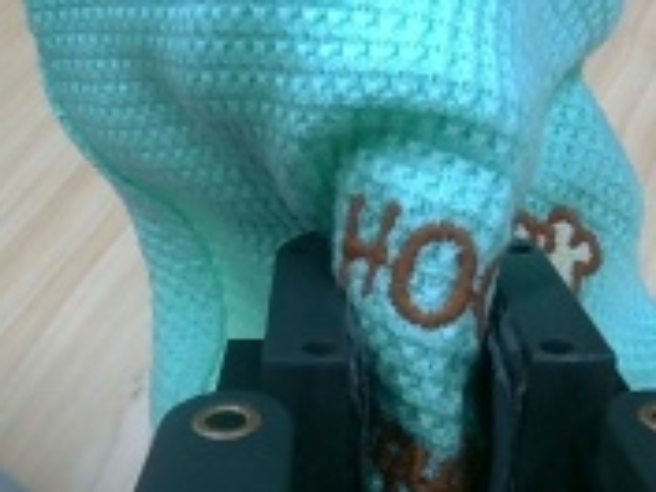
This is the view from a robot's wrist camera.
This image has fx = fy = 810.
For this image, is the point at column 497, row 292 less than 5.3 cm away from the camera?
no
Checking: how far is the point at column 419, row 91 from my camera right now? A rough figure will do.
8 cm
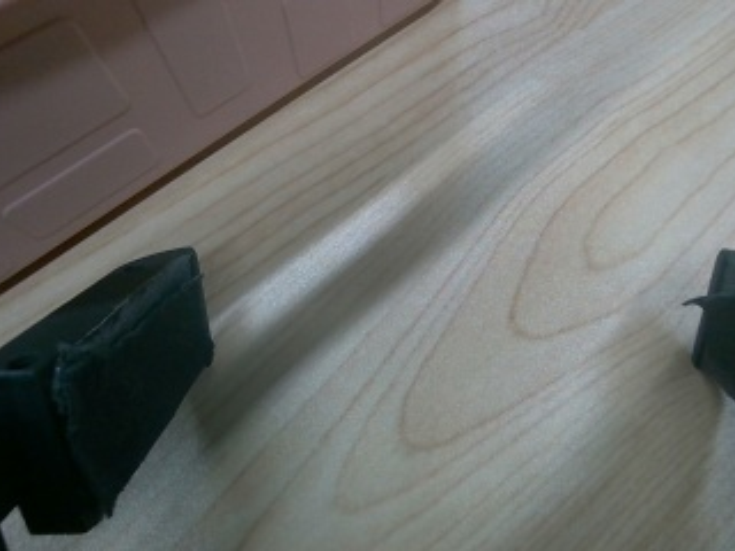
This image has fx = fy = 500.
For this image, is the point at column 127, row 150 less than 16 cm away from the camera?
yes
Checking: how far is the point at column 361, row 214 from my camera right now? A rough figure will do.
11 cm
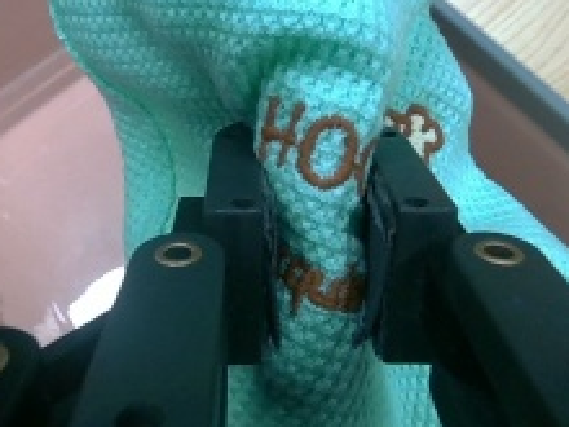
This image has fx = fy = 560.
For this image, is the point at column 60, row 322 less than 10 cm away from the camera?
no
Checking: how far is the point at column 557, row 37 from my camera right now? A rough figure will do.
26 cm
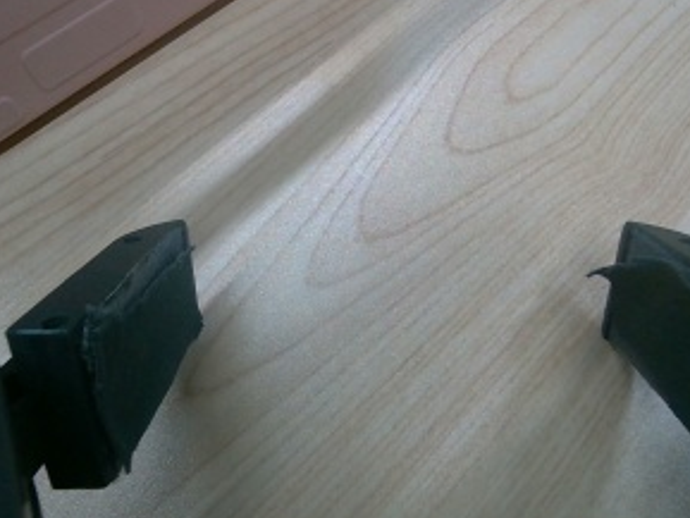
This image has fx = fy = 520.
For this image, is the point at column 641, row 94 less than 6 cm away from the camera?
no
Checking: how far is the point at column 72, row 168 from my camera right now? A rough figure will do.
12 cm
